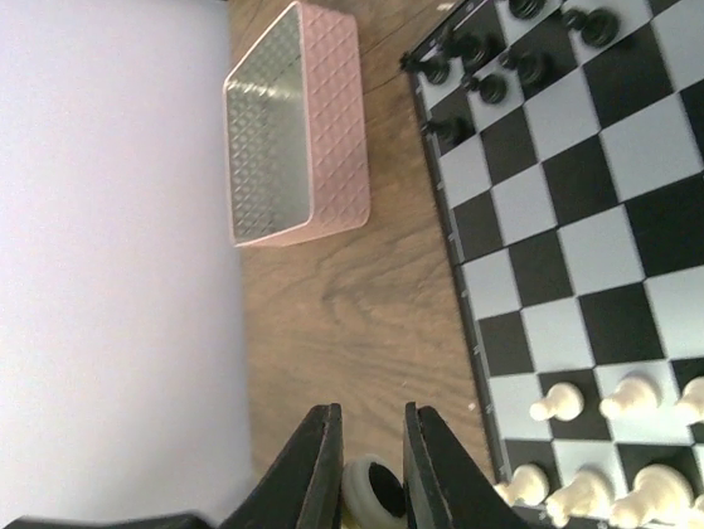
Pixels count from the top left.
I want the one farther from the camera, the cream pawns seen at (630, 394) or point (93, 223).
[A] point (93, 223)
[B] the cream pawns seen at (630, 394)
A
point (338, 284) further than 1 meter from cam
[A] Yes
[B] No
B
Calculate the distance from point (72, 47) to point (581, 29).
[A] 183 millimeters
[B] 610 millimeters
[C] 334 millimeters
B
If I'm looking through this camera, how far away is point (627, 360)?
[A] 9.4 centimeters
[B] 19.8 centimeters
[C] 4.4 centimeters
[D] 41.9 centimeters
B
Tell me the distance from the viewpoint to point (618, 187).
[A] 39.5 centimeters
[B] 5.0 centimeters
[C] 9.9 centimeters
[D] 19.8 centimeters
D
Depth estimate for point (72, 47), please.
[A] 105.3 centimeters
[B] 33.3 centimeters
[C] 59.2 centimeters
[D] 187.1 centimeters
C
